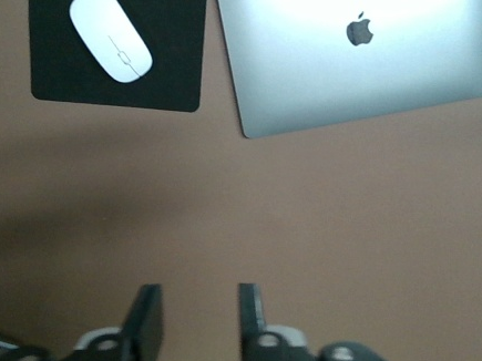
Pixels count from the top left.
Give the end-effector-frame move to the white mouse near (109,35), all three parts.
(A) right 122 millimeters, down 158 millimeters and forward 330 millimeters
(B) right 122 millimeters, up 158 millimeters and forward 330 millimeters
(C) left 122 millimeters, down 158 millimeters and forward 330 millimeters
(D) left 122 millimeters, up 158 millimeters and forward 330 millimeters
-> D
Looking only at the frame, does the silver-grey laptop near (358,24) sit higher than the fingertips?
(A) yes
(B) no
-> A
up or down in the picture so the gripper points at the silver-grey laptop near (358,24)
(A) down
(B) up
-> B
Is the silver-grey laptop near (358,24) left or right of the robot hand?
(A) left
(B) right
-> B
